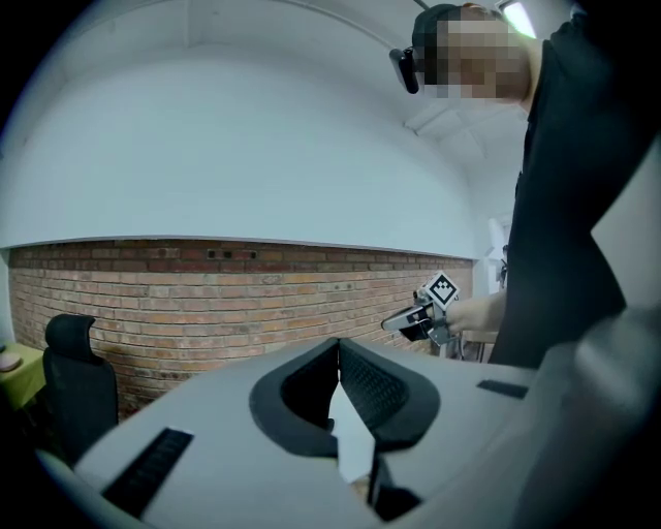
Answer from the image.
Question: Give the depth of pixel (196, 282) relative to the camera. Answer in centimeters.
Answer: It's about 57.3 cm away.

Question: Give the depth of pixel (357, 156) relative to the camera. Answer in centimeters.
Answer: It's about 86.5 cm away.

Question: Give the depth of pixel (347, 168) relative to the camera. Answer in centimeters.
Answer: It's about 82.0 cm away.

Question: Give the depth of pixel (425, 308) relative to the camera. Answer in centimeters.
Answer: It's about 31.6 cm away.

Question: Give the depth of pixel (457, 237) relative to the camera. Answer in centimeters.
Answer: It's about 149.0 cm away.

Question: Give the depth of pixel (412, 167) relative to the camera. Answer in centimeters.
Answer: It's about 115.7 cm away.

